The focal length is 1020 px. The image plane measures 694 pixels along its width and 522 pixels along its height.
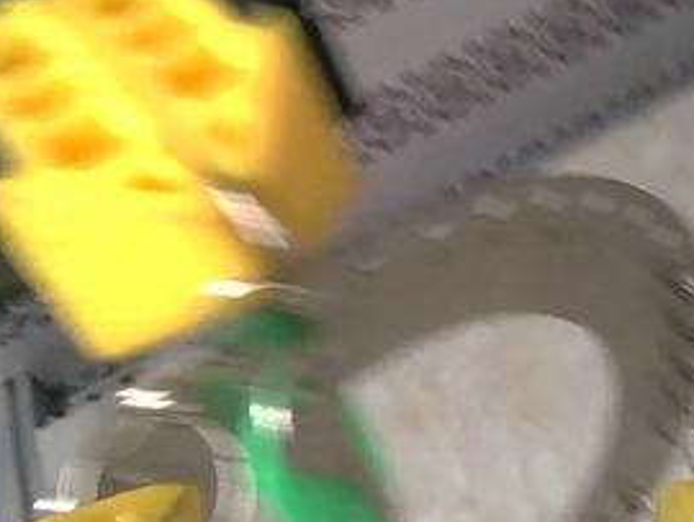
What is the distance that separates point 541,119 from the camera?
0.922 m

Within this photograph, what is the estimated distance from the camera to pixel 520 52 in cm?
86.6

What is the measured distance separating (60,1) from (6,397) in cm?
77.1

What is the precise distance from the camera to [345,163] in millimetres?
157

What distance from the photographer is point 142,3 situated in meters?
0.162

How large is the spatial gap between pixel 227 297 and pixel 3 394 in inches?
31.36

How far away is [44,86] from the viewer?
15.0 centimetres

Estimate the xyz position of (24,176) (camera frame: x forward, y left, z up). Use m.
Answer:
(0.139, 0.043, 0.012)

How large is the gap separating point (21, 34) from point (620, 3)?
31.28 inches

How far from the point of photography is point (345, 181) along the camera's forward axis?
156mm

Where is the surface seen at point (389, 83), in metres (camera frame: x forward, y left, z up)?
(0.838, -0.036, 0.149)

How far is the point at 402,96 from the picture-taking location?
2.794 feet

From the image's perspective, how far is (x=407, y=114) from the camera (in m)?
0.865

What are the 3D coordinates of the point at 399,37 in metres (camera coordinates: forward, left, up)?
(0.813, -0.043, 0.183)

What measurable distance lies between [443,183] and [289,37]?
78.7cm

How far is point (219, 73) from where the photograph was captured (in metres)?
0.152
